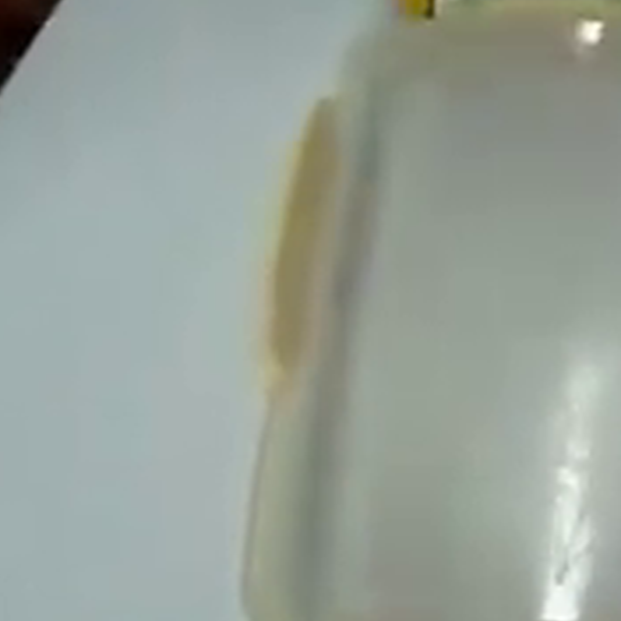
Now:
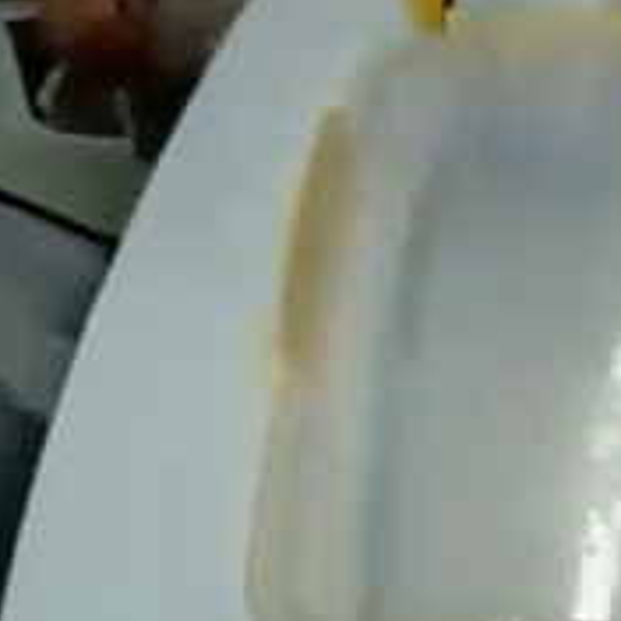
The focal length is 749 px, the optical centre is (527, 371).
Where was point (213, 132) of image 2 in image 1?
[46, 83]
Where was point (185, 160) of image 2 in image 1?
[11, 121]
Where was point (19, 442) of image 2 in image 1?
out of view
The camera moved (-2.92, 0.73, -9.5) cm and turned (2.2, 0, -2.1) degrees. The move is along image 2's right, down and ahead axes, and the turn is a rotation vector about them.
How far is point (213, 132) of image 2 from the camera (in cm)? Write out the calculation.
In image 1: (46, 83)
Lens distortion: too large to triangulate
Depth ≈ 33.2 cm
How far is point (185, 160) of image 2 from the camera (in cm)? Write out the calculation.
In image 1: (11, 121)
Lens distortion: too large to triangulate
Depth ≈ 32.3 cm
